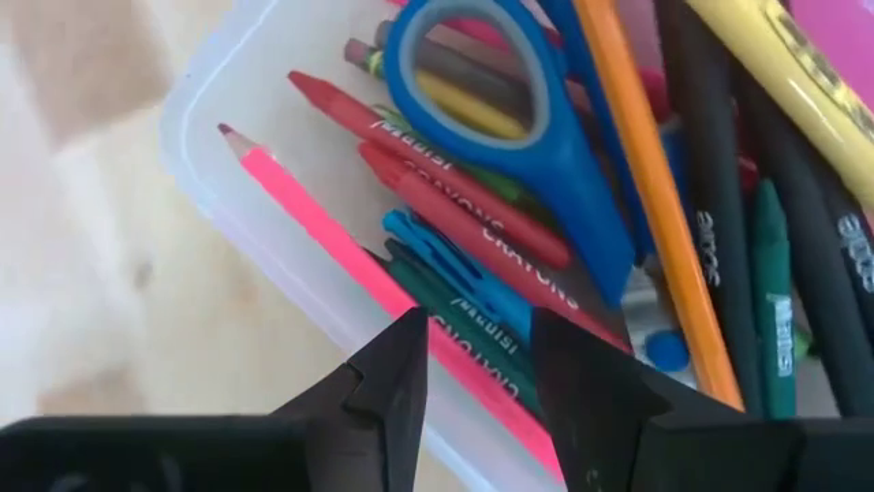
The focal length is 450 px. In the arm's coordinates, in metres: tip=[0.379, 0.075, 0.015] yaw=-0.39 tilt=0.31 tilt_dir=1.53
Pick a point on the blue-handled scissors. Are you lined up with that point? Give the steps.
Blue-handled scissors: at (548, 159)
Going straight down, the gripper lands at: (482, 314)
Offset right in the picture: about 0.016 m
Offset up in the picture: about 0.040 m
Picture right, in the arm's axes = (cos(yaw), sin(yaw)) = (cos(-0.39), sin(-0.39)) = (0.925, -0.380)
Picture up, in the arm's axes = (-sin(yaw), cos(yaw)) = (0.380, 0.925)
Move = offset right * picture right + offset up * picture up = 0.016 * (0.925, -0.380) + 0.040 * (0.380, 0.925) = (0.030, 0.031) m
Goal = tip + move = (0.379, 0.075) + (0.030, 0.031) = (0.409, 0.106) m
Length of the move = sqrt(0.030^2 + 0.031^2) = 0.043 m
Lined up (within 0.02 m)? 0.043 >= 0.02, so no
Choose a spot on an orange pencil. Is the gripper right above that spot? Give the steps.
Orange pencil: at (663, 189)
Going straight down, the gripper lands at: (482, 314)
Offset right in the picture: about 0.040 m
Offset up in the picture: about 0.033 m
Picture right, in the arm's axes = (cos(yaw), sin(yaw)) = (cos(-0.39), sin(-0.39)) = (0.925, -0.380)
Picture up, in the arm's axes = (-sin(yaw), cos(yaw)) = (0.380, 0.925)
Move = offset right * picture right + offset up * picture up = 0.040 * (0.925, -0.380) + 0.033 * (0.380, 0.925) = (0.050, 0.015) m
Goal = tip + move = (0.379, 0.075) + (0.050, 0.015) = (0.429, 0.090) m
Length of the move = sqrt(0.050^2 + 0.015^2) = 0.052 m
Lined up (within 0.02 m)? 0.052 >= 0.02, so no
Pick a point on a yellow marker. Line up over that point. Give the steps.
Yellow marker: at (754, 26)
Going straight down, the gripper lands at: (482, 314)
Offset right in the picture: about 0.054 m
Offset up in the picture: about 0.063 m
Picture right, in the arm's axes = (cos(yaw), sin(yaw)) = (cos(-0.39), sin(-0.39)) = (0.925, -0.380)
Picture up, in the arm's axes = (-sin(yaw), cos(yaw)) = (0.380, 0.925)
Move = offset right * picture right + offset up * picture up = 0.054 * (0.925, -0.380) + 0.063 * (0.380, 0.925) = (0.074, 0.038) m
Goal = tip + move = (0.379, 0.075) + (0.074, 0.038) = (0.453, 0.113) m
Length of the move = sqrt(0.074^2 + 0.038^2) = 0.083 m
Lined up to begin with (within 0.02 m)? 0.083 >= 0.02, so no
